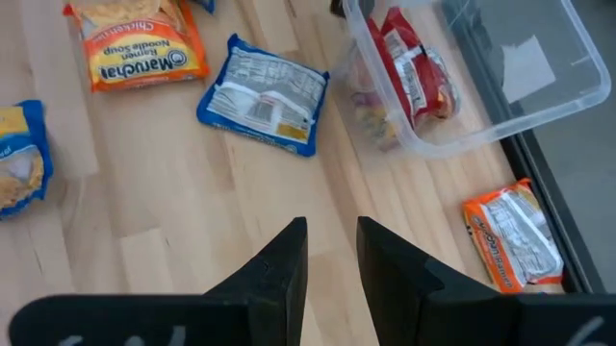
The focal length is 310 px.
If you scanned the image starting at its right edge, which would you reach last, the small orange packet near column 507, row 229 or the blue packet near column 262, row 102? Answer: the blue packet
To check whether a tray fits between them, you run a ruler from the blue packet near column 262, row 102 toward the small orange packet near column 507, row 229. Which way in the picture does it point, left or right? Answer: right
